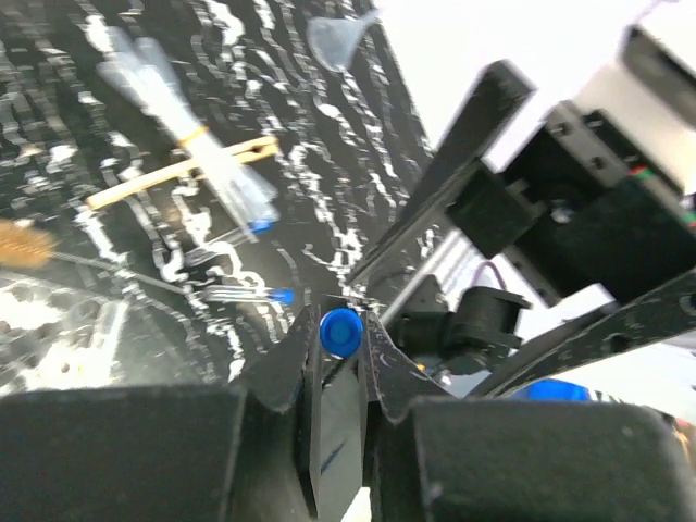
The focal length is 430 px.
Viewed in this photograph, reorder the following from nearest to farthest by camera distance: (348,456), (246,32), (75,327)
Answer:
1. (75,327)
2. (246,32)
3. (348,456)

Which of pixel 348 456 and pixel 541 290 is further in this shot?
pixel 348 456

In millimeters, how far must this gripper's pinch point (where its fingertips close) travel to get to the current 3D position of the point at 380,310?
371

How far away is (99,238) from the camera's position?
30.2 cm

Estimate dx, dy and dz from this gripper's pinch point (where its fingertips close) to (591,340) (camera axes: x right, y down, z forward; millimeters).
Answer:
(103, 12, 26)

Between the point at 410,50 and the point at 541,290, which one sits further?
the point at 410,50

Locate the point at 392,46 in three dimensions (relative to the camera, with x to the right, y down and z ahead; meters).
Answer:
(0.060, -0.307, 0.591)

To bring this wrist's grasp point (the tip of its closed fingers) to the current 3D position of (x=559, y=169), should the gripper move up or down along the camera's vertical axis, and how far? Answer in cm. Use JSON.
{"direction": "up", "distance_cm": 6.2}

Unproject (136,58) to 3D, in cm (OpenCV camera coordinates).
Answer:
(-15.5, -15.1, 30.6)

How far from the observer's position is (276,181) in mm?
423

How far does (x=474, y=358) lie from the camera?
1.380 feet

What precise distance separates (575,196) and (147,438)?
19.8 centimetres

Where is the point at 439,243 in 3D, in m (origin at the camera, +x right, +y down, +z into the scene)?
(0.133, -0.032, 0.627)

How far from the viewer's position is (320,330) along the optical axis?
0.420ft

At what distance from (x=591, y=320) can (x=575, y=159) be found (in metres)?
0.068

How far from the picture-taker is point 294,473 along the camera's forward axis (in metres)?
0.073

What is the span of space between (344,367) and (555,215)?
0.311 metres

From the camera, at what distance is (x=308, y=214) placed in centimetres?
44.8

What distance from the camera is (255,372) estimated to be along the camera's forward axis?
8.8 cm

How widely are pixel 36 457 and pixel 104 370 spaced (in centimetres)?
30.5

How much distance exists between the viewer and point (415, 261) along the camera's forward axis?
579 millimetres

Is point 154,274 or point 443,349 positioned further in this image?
point 443,349

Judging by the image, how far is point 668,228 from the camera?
15.8cm

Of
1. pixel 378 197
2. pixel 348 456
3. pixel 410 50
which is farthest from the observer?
pixel 410 50

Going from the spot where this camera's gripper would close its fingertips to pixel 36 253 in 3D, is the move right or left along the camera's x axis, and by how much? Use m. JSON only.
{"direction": "left", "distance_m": 0.193}

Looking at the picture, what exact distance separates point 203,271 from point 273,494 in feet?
1.033

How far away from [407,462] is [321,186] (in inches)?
16.81
